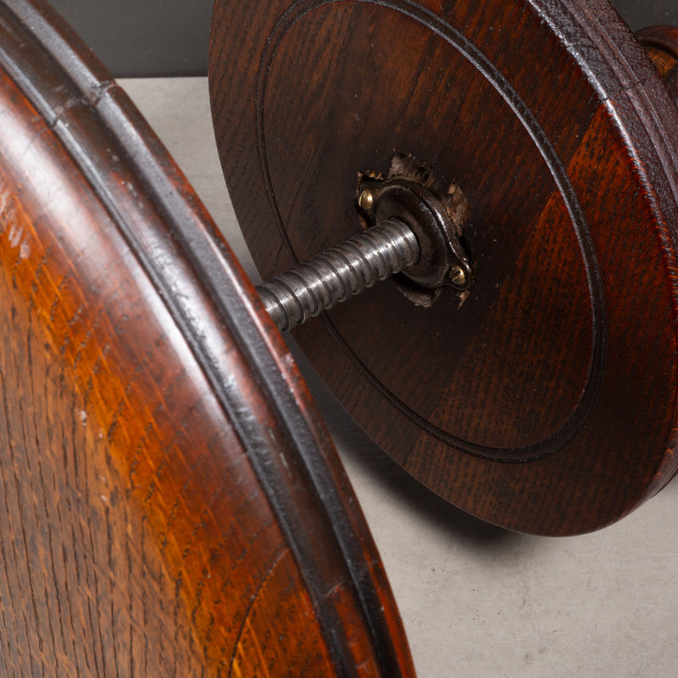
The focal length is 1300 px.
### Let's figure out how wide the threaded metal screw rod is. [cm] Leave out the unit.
2.7

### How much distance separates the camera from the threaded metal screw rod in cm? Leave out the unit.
68.6

